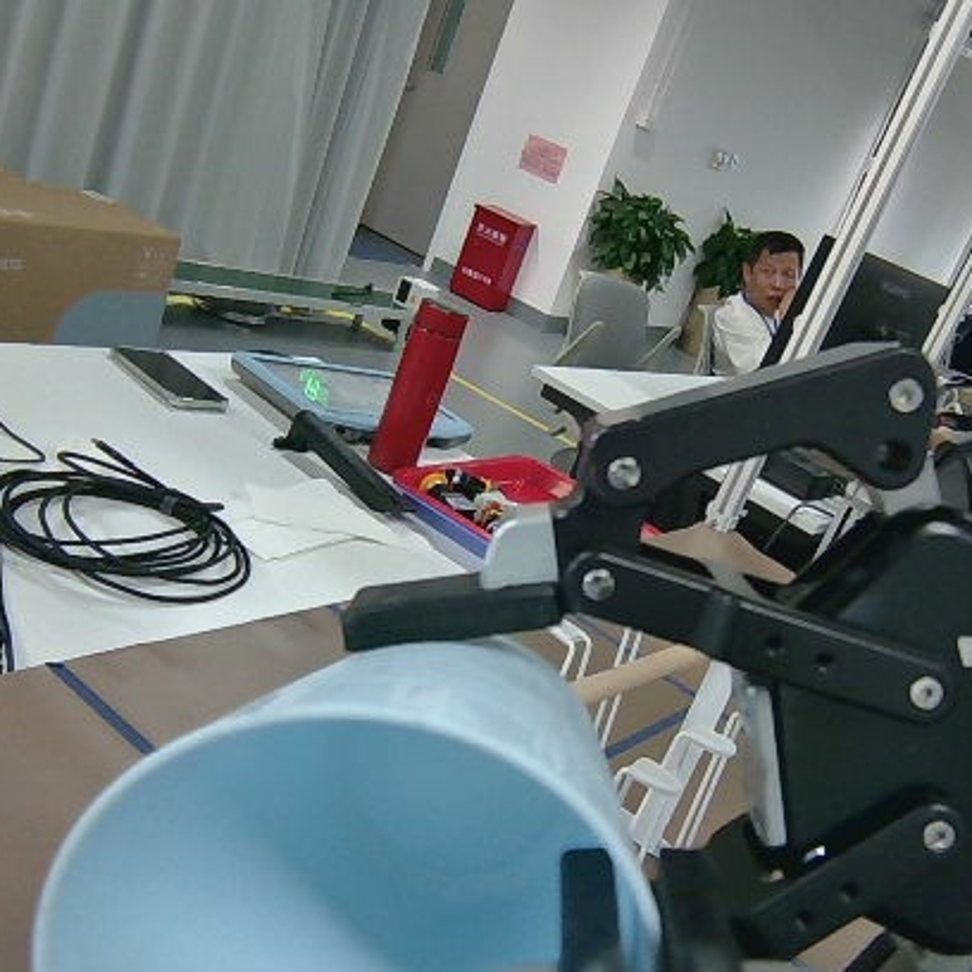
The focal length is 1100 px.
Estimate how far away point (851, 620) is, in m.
0.186
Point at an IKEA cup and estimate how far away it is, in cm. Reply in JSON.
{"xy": [339, 849], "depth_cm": 20.9}
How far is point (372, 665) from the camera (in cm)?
17.4
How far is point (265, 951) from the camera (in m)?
0.187
